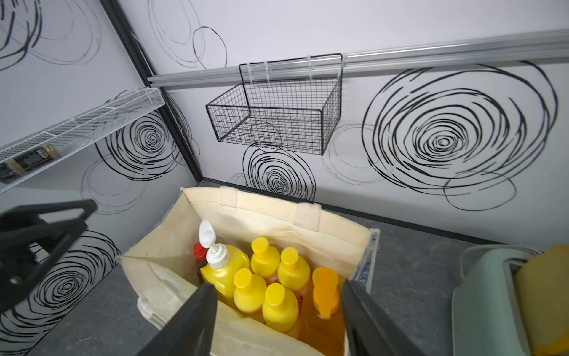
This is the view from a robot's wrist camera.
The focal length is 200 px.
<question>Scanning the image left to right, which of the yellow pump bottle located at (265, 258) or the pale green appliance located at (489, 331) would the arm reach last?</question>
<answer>The pale green appliance.</answer>
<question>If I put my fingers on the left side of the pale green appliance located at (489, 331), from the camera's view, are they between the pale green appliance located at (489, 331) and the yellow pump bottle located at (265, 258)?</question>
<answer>Yes.</answer>
